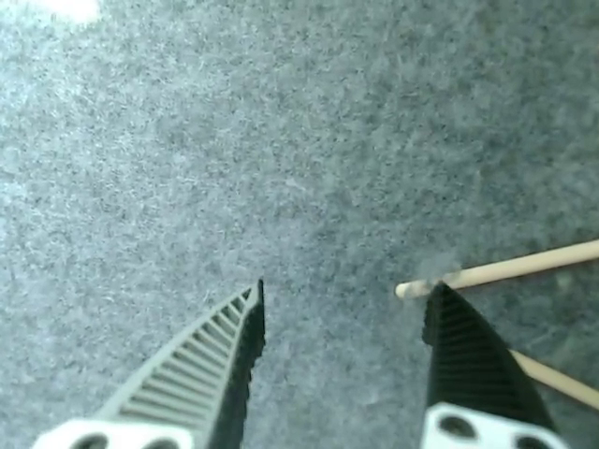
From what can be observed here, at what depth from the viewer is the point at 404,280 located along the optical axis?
0.15 m

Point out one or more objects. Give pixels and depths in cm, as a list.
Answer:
- grey worktop (282, 111): 15.1 cm

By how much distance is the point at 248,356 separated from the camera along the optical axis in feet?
0.35

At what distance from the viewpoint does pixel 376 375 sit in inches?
6.07

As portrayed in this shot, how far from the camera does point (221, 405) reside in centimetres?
8.2

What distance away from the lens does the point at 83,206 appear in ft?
0.53

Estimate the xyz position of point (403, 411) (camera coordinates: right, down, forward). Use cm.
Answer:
(3.8, 6.7, 15.4)

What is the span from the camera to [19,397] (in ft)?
0.55

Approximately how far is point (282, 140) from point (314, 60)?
0.03m

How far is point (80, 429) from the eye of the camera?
0.240ft

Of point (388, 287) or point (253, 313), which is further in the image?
point (388, 287)

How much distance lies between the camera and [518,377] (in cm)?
8.7

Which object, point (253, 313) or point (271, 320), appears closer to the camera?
point (253, 313)

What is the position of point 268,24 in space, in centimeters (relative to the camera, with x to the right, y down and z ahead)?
(-1.1, -7.1, 15.0)

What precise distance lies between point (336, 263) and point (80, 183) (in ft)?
0.33

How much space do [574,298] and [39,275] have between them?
197 millimetres

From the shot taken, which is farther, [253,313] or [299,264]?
[299,264]

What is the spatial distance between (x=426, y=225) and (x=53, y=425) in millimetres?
164
